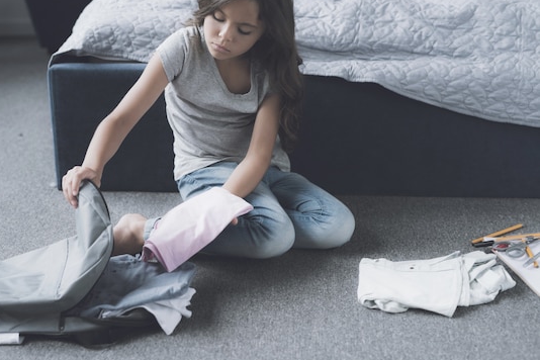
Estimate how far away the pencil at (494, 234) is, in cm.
143.9
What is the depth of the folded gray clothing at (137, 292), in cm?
113.1
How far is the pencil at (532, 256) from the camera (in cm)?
130.8
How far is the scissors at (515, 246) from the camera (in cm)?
134.8
